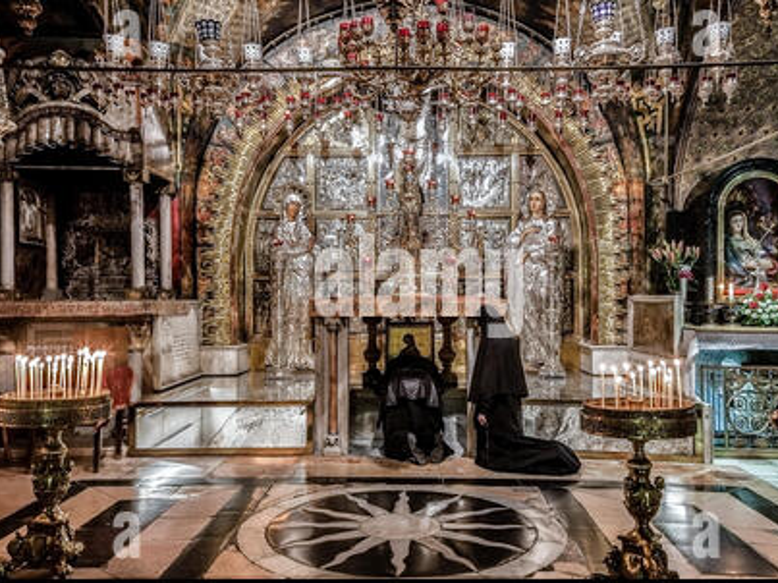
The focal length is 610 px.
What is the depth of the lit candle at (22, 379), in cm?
351.1
